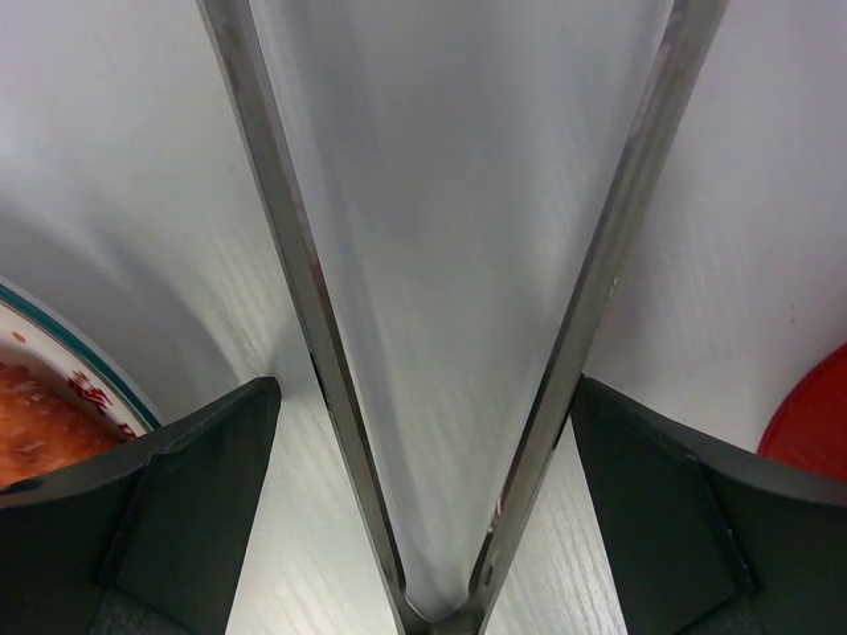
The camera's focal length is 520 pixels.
**Would a small leftward step of the gripper, as seen by the wrist camera, shrink its side-to-side gap to the food seen at 48,435?**
yes

**Would the food seen at 48,435 survive a crop that discards everything to the right of the gripper?**
yes

